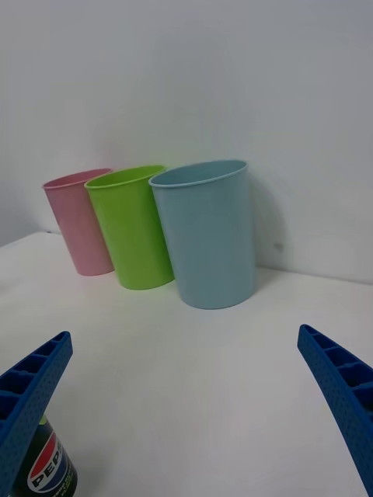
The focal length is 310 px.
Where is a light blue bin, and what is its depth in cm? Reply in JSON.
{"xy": [207, 231], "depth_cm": 46.4}
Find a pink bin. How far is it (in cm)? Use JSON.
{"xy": [78, 221], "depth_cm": 67.5}
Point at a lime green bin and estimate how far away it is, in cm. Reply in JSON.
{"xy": [133, 226], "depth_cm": 57.4}
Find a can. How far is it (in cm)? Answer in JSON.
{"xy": [53, 469], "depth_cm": 26.9}
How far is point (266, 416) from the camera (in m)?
0.331
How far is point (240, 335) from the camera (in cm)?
45.5
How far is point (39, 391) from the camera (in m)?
0.104
